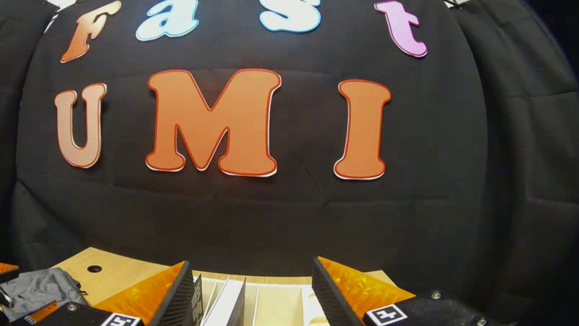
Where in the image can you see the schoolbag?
[43, 285]

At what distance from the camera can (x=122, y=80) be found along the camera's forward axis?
1.722 feet

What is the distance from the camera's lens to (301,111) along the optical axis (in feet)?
1.884

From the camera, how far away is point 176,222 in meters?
0.607

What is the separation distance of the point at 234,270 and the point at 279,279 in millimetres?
145

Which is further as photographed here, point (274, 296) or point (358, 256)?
point (358, 256)

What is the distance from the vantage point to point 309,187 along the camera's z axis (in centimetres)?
60.8

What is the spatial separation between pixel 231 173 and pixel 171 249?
36.0 cm

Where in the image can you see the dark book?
(193,315)

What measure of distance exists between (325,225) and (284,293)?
0.963 feet

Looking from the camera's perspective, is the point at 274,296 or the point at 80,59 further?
the point at 80,59

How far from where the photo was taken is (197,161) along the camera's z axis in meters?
0.577

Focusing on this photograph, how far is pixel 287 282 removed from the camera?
0.621 m

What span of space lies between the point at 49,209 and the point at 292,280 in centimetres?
102.3

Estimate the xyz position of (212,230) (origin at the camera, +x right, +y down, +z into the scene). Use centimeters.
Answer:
(-21.5, 22.0, 61.6)

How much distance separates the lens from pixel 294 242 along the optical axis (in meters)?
0.637

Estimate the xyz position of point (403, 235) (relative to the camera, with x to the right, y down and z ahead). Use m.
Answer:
(0.382, 0.256, 0.660)

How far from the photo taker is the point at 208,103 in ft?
1.824
